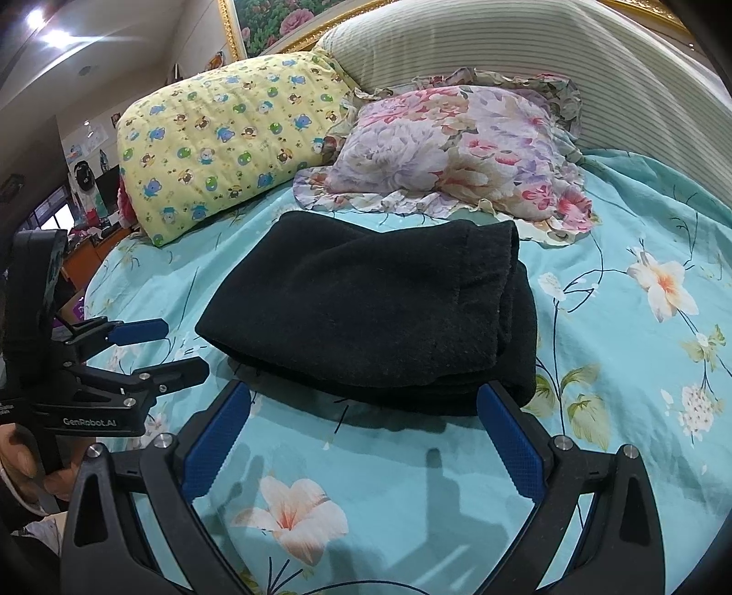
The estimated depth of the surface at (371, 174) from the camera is 16 inches.
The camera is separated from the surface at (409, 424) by 7 inches.
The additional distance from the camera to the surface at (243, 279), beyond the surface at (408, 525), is 4 inches.
